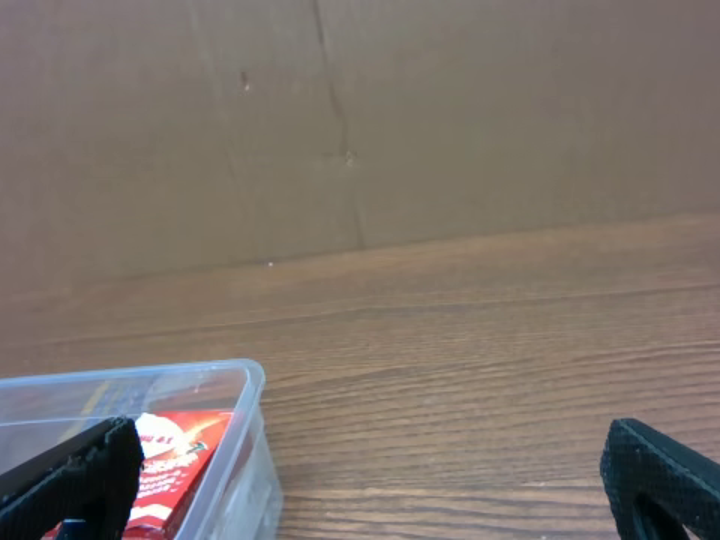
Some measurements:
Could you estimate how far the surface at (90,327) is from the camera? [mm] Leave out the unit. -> 596
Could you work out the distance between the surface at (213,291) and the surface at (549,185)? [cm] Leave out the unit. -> 43.8
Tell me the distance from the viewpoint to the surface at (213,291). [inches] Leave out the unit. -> 24.5
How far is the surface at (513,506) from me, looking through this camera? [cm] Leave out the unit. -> 28.1
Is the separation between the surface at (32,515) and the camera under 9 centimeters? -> yes
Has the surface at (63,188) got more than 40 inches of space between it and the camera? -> no
